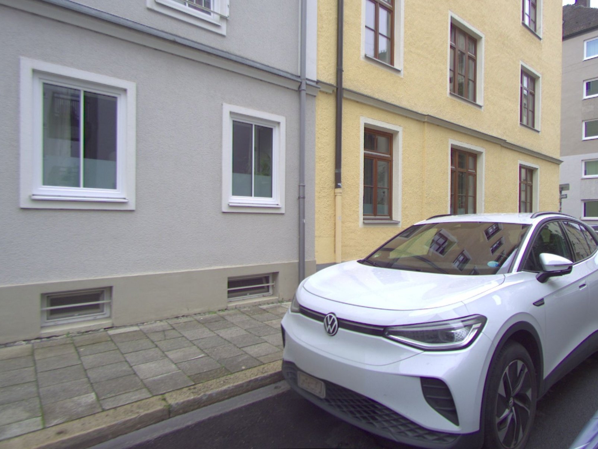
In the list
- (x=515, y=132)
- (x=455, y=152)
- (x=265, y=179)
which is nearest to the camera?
(x=265, y=179)

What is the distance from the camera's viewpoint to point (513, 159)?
1188cm

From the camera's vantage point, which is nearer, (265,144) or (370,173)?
(265,144)

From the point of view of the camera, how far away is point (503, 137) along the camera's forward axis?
11039 mm

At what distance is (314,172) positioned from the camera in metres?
6.80

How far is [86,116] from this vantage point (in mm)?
4639

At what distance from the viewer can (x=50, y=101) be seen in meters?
4.85

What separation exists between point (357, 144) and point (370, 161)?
119cm

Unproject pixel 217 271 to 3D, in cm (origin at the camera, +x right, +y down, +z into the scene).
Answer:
(-120, 68, 562)

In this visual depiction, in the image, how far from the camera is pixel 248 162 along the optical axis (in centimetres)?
607

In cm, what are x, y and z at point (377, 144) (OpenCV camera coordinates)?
(175, -169, 814)

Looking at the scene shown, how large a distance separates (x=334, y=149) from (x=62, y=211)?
4.50m

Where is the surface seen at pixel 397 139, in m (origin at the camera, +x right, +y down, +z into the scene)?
(2.27, -1.87, 8.35)

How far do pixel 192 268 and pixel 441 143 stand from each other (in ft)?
22.5

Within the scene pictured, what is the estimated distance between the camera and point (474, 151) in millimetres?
10489

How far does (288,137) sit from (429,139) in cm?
417

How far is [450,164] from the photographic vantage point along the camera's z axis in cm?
945

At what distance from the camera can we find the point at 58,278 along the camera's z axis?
4469mm

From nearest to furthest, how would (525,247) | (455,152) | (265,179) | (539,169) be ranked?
(525,247)
(265,179)
(455,152)
(539,169)

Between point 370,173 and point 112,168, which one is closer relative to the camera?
point 112,168

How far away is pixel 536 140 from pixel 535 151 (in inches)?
17.7

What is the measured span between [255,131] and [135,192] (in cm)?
202

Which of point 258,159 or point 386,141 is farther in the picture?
point 386,141
